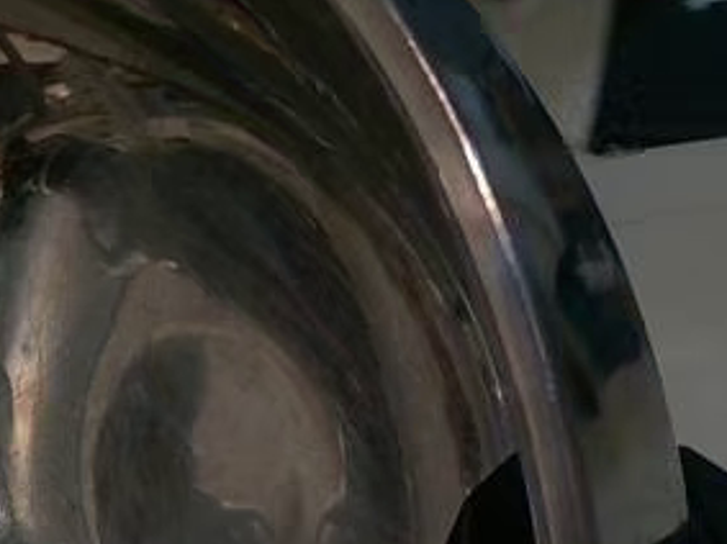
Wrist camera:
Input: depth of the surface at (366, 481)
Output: 11.9 centimetres.
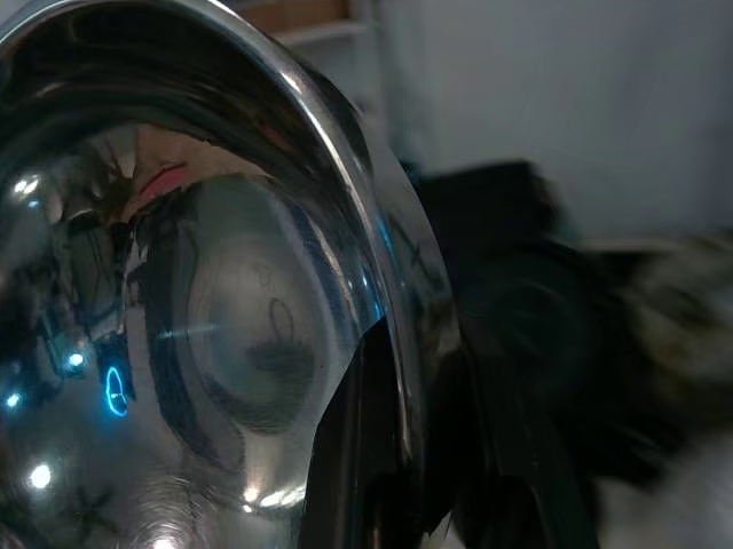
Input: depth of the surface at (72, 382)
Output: 15.7 centimetres.
